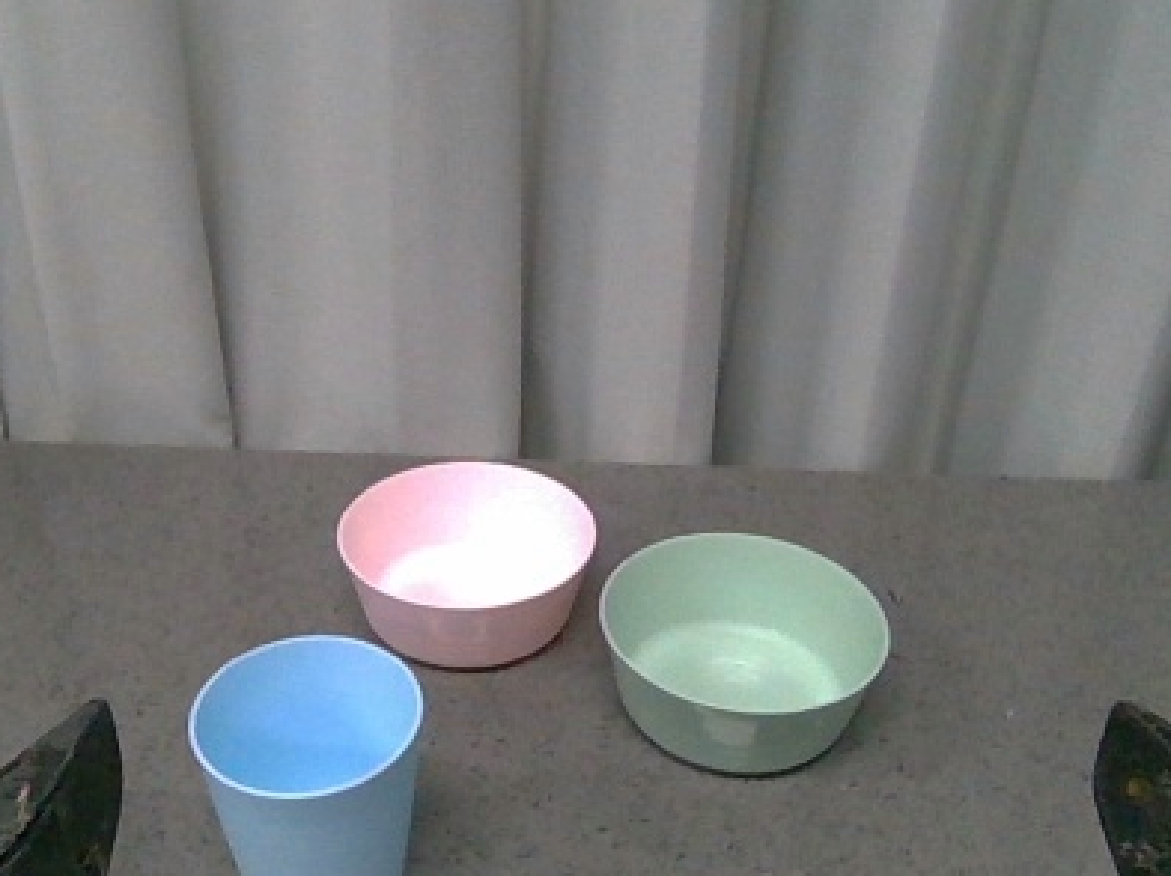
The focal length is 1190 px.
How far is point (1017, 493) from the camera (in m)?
0.675
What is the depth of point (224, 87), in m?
0.616
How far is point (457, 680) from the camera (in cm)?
53.3
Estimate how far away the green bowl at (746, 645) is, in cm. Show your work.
Actual size ≈ 11.6 cm
Edges: (612, 654), (886, 654)
Size in pixels = 886 - 612 = 274 px
Depth = focal length · actual size / size in pixels = 1190 · 11.6 / 274 = 50.4 cm
